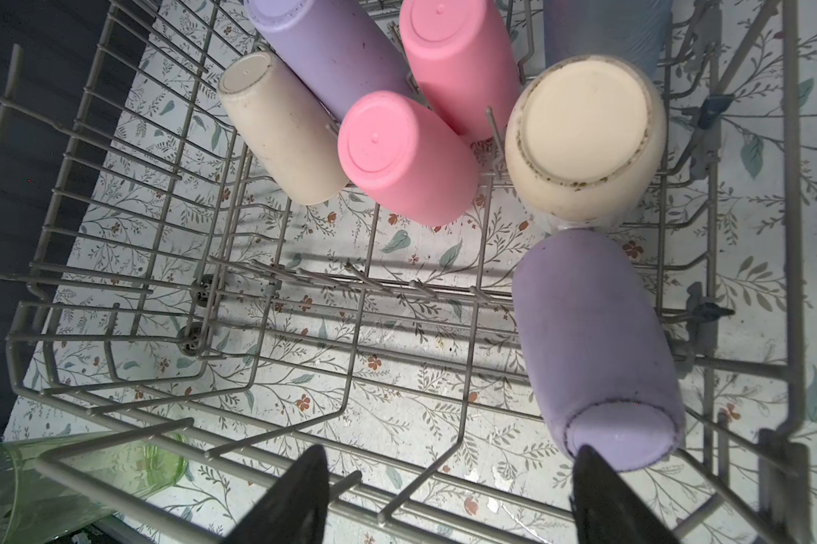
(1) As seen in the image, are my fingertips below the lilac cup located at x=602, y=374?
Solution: yes
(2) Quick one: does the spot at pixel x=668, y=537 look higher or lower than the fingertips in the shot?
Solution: lower
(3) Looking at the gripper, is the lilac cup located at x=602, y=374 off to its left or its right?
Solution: right
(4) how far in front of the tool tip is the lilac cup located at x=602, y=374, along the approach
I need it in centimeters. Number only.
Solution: 4.5
